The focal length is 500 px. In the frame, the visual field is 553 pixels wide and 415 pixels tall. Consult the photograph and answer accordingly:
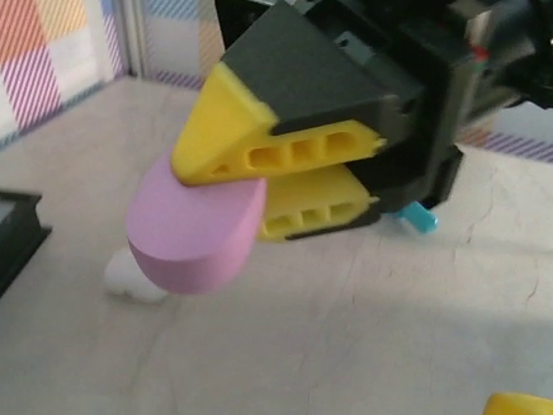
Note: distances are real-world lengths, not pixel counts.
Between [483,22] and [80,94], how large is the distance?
71.0 cm

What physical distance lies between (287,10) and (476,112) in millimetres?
75

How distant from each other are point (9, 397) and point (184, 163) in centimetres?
26.2

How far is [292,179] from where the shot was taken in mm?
188

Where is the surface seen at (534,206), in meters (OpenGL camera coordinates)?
(0.259, 0.000, -0.531)

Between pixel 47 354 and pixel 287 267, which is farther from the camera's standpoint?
pixel 287 267

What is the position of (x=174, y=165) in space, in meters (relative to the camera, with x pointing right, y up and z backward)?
(-0.035, 0.014, -0.167)

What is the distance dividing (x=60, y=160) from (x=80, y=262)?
0.19 m

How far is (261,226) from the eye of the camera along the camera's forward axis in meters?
0.19

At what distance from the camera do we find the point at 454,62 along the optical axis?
14.6 centimetres

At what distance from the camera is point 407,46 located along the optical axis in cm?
15.8

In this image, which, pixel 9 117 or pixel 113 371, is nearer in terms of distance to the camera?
pixel 113 371

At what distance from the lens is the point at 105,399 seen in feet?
1.06

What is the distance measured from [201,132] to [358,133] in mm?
50

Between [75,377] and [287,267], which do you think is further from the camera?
[287,267]

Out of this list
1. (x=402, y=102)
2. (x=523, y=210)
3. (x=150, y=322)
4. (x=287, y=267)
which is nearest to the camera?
(x=402, y=102)

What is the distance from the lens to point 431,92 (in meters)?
0.16

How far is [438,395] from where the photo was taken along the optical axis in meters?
0.34

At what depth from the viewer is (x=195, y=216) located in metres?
0.16

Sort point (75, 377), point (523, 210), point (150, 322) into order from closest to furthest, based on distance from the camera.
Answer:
point (75, 377) → point (150, 322) → point (523, 210)

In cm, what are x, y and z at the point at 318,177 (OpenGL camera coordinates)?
(1.5, 1.1, -18.8)

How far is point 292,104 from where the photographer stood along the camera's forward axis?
0.15 m

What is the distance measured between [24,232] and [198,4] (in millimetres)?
479
